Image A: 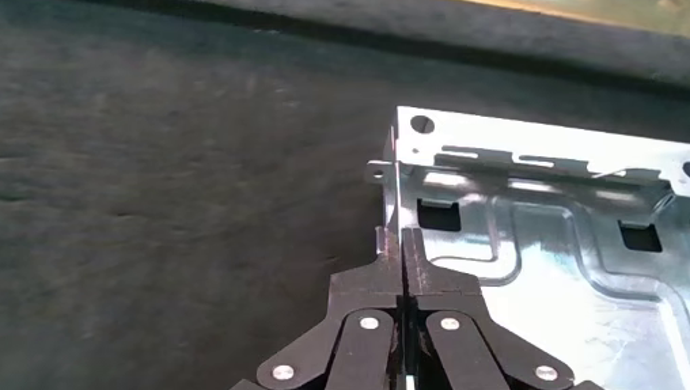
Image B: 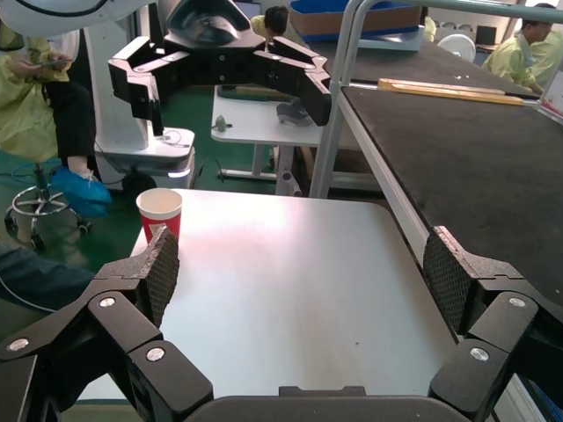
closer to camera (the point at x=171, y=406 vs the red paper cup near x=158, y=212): point at x=171, y=406
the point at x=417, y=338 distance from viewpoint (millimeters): 617
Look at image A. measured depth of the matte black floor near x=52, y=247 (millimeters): 181
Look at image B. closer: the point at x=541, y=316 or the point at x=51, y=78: point at x=541, y=316
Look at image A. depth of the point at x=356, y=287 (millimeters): 131
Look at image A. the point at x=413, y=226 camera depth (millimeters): 161
